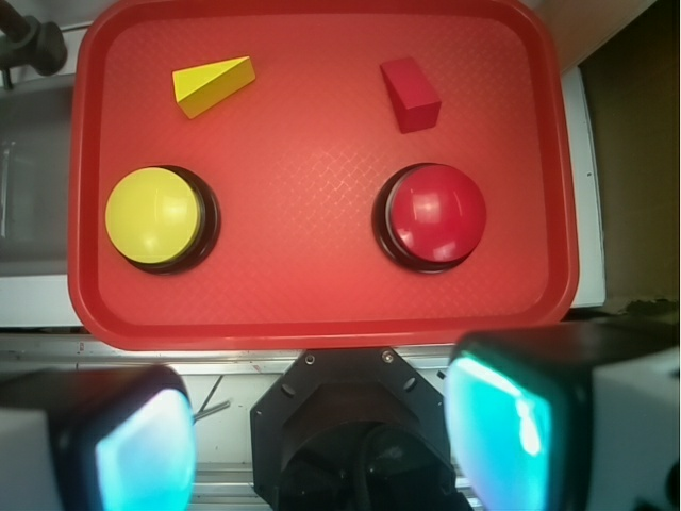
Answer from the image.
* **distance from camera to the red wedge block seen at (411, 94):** 27 cm
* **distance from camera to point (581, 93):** 30 cm
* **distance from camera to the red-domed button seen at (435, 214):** 25 cm
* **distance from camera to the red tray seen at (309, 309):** 28 cm
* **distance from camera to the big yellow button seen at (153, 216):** 25 cm
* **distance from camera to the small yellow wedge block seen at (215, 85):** 27 cm
